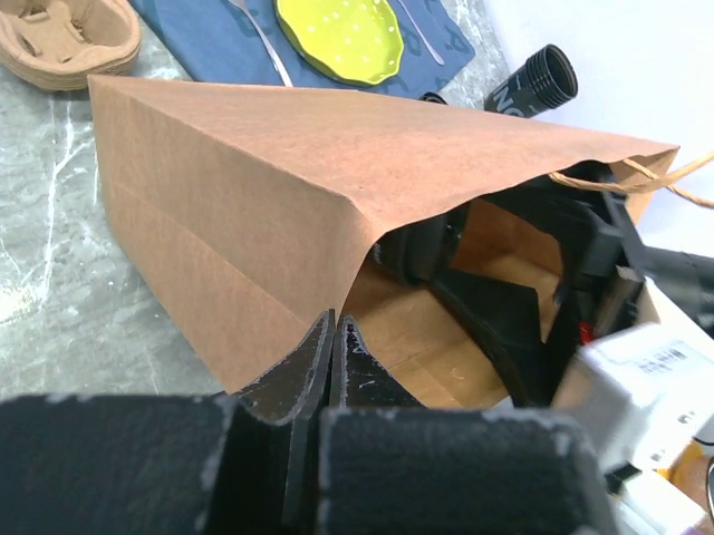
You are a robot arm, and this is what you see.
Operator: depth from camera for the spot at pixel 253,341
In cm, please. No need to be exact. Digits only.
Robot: 18
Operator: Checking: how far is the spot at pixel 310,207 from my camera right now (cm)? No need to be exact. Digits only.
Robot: 13
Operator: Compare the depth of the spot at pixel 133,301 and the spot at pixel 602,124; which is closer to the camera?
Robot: spot at pixel 133,301
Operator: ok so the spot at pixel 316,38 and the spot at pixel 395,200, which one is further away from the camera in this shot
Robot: spot at pixel 316,38
